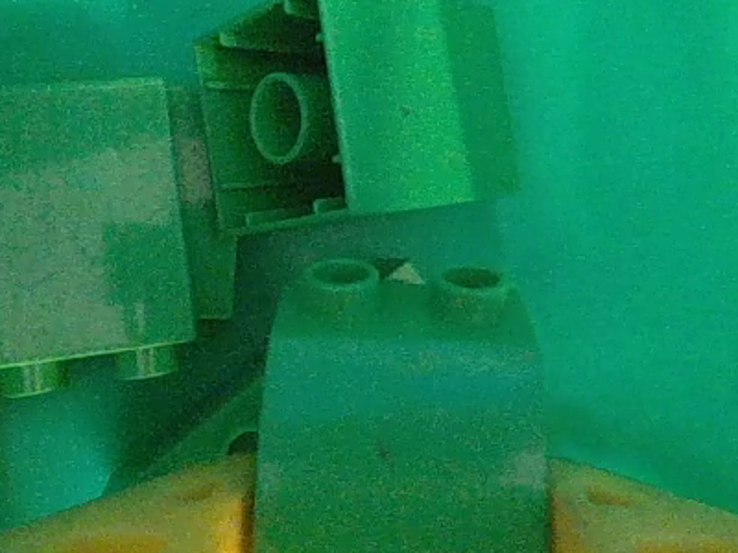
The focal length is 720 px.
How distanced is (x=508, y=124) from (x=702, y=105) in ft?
0.123

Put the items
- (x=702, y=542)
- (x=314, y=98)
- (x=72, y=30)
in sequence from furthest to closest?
(x=72, y=30), (x=314, y=98), (x=702, y=542)

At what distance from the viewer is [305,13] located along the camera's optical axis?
9.9 cm

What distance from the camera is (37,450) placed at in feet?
0.425

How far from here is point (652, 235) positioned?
0.347ft

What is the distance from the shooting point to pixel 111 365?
0.429 feet

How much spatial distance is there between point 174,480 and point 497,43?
3.37 inches

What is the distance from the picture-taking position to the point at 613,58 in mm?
102

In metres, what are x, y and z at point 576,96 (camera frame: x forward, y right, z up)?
(0.112, 0.033, 0.029)

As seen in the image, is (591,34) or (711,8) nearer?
(711,8)

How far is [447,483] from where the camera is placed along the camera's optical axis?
0.077 m

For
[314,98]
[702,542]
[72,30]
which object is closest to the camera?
[702,542]

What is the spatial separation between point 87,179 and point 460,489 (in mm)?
68

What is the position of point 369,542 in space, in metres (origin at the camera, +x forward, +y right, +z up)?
(0.076, 0.000, -0.028)

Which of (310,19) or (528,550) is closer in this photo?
(528,550)

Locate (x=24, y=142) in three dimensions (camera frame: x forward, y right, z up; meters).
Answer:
(0.102, -0.049, 0.019)

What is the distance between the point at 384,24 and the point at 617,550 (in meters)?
0.073

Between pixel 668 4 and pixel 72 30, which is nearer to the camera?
pixel 668 4

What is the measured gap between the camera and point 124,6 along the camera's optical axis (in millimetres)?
128

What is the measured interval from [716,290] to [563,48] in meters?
0.044

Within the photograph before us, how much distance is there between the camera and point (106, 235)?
105 millimetres

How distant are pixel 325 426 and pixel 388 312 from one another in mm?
18

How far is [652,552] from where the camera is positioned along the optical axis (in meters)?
0.069
